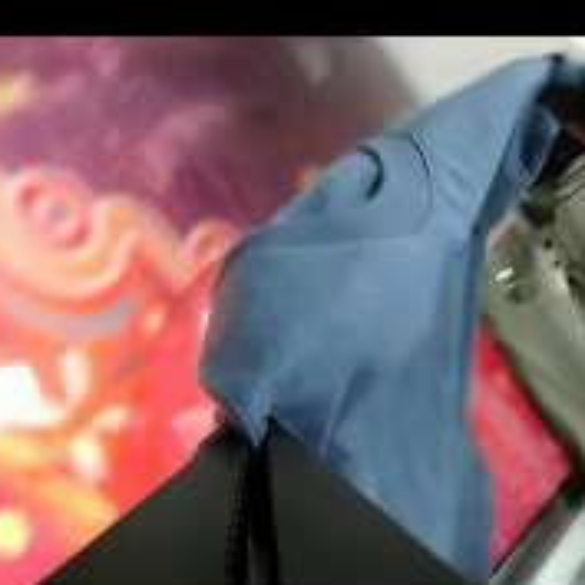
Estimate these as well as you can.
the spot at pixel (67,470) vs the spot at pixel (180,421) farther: the spot at pixel (180,421)
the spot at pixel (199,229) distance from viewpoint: 0.741m
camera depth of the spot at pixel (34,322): 0.572m
